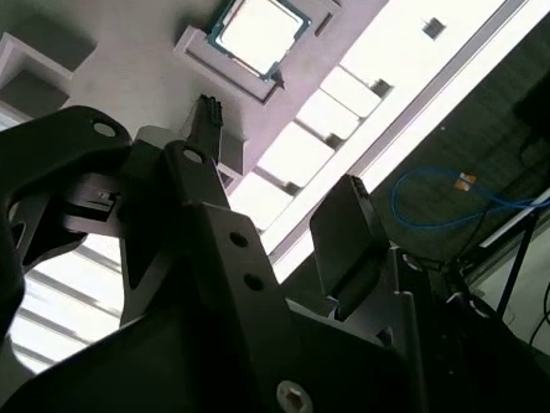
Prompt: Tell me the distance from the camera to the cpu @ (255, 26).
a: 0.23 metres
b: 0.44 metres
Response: a: 0.23 metres

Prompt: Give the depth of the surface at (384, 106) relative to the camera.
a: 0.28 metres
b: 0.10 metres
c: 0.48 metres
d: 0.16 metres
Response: a: 0.28 metres

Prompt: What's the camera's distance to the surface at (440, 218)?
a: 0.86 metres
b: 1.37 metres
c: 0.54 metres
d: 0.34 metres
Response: b: 1.37 metres

